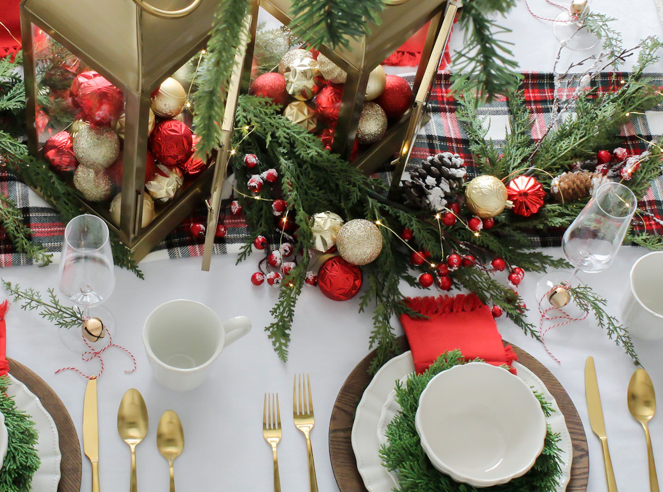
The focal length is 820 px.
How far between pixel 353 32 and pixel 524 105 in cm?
77

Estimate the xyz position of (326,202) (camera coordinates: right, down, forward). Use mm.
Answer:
(-7, -59, 1102)

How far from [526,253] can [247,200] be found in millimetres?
378

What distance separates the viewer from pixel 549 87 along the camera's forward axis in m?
1.27

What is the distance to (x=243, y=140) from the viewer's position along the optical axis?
1105 millimetres

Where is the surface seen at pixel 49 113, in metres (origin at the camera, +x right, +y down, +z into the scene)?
(-0.36, -0.17, 1.01)

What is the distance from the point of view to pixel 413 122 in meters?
1.08

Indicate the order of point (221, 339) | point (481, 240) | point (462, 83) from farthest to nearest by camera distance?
point (481, 240) > point (221, 339) > point (462, 83)

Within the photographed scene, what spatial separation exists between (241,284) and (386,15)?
1.26ft

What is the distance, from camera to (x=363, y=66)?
0.97 m

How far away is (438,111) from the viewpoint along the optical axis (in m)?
1.23

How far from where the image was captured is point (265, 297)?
41.7 inches

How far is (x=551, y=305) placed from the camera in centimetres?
111

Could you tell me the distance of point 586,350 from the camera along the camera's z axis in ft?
3.58

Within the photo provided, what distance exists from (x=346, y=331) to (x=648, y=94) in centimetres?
58

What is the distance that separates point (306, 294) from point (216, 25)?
581 millimetres

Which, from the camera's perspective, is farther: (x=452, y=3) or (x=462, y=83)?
(x=452, y=3)

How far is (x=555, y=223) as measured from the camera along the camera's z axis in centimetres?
114

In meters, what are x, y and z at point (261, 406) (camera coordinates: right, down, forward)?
(-0.08, 0.19, 0.99)

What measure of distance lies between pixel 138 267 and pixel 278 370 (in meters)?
0.22

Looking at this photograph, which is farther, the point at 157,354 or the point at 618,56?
the point at 618,56

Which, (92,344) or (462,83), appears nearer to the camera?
(462,83)

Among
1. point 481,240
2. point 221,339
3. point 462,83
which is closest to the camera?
point 462,83
